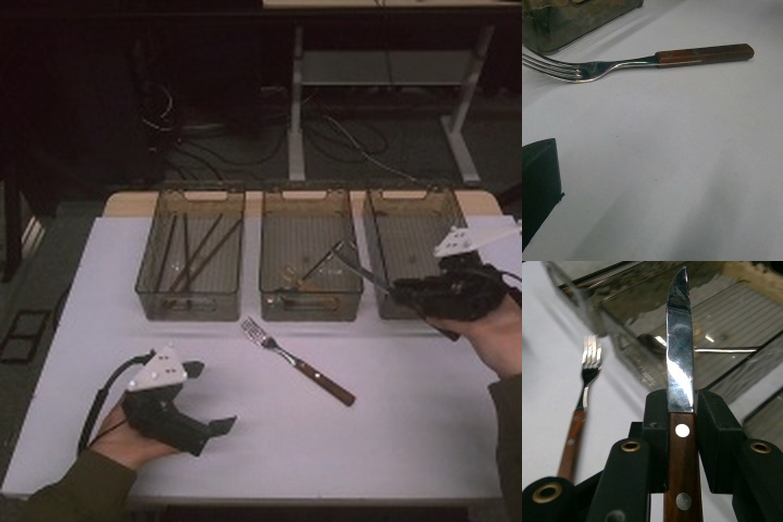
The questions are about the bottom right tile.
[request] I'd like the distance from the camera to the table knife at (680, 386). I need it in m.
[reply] 0.095
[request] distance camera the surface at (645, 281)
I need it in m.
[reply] 0.276
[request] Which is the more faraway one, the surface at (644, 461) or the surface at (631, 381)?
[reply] surface at (631, 381)
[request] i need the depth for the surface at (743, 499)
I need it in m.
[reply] 0.066
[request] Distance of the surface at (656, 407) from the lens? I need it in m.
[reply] 0.088
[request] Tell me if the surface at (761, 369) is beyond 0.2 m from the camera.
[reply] Yes.
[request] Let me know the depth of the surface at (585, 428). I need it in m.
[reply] 0.254
